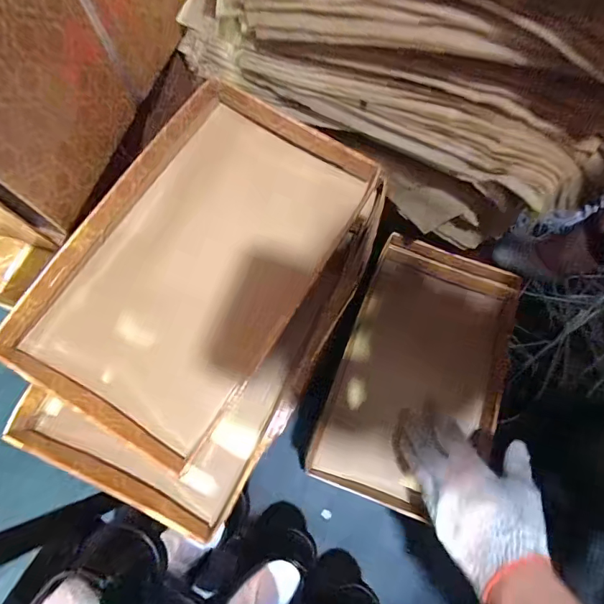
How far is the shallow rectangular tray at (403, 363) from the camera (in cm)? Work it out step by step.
Endpoints: (472, 260), (380, 505)
True size ≈ 36.5 cm
Apparent size = sqrt((472 - 380)^2 + (505 - 260)^2) = 262 px
Focal length ≈ 420 px
Depth = focal length * true size / apparent size = 420 * 36.5 / 262 = 58.5 cm
